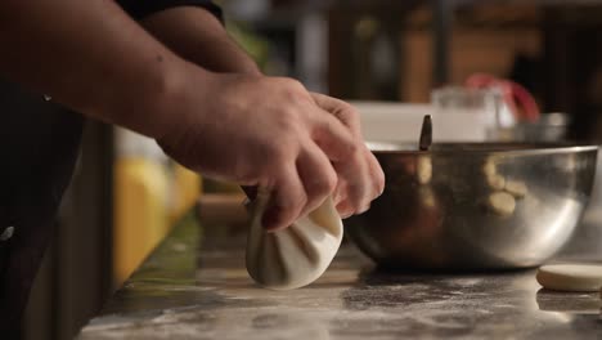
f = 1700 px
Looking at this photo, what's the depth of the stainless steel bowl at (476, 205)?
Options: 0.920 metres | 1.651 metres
1.651 metres
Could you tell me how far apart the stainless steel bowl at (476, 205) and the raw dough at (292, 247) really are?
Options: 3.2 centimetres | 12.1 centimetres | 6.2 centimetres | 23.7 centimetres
23.7 centimetres
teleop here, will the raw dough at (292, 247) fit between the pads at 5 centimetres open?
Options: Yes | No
No
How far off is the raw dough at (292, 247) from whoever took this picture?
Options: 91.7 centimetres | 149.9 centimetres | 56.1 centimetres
149.9 centimetres
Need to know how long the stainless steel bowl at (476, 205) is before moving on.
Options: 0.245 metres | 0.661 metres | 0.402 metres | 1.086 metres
0.245 metres
